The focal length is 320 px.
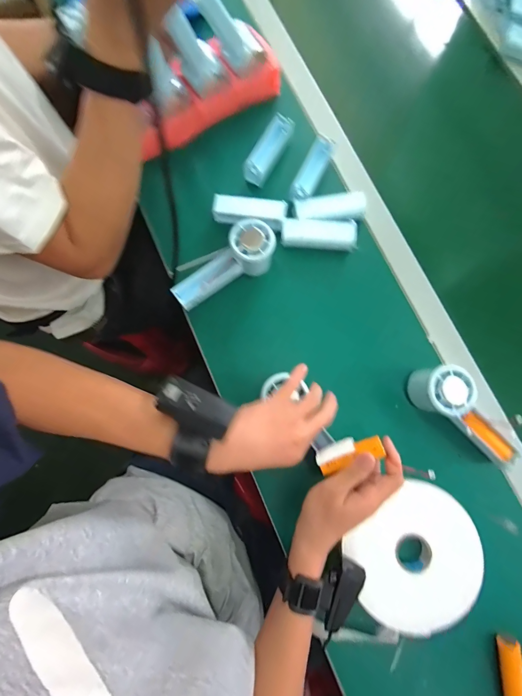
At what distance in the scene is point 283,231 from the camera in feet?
1.494

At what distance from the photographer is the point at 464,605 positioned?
14.61 inches

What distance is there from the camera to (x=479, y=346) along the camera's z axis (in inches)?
48.05

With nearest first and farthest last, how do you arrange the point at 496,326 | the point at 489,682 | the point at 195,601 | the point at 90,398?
1. the point at 90,398
2. the point at 195,601
3. the point at 489,682
4. the point at 496,326

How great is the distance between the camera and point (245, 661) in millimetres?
306

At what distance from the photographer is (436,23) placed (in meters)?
1.840

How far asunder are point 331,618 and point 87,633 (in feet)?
0.798

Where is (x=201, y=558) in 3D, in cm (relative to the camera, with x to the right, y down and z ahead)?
(-7.2, 25.4, 39.1)

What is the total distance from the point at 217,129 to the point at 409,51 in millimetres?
2237

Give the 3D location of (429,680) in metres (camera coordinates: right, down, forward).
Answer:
(0.200, 0.396, 0.386)

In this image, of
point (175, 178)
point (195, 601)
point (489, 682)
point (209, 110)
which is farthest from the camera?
point (175, 178)

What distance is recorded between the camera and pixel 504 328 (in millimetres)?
1140

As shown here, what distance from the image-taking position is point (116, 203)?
36.3 centimetres

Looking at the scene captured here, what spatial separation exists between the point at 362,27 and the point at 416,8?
0.301m

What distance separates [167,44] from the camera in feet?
1.451

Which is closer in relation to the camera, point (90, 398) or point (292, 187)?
point (90, 398)

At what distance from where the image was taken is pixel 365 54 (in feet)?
6.435

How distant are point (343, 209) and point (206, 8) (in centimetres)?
29.0

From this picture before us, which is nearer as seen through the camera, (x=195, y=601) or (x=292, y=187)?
(x=195, y=601)

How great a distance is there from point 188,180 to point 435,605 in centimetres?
69.3

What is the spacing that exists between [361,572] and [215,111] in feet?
2.130

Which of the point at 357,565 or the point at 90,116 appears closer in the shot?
the point at 90,116

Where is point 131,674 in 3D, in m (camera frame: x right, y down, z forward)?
(-0.096, 0.242, 0.240)
